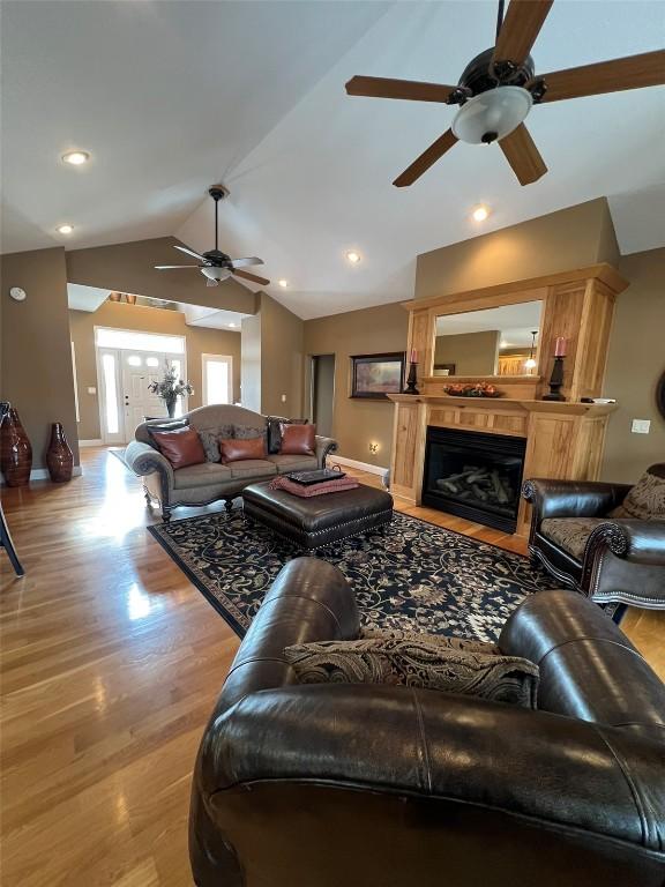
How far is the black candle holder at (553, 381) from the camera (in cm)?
311.9
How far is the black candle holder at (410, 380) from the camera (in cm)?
434.4
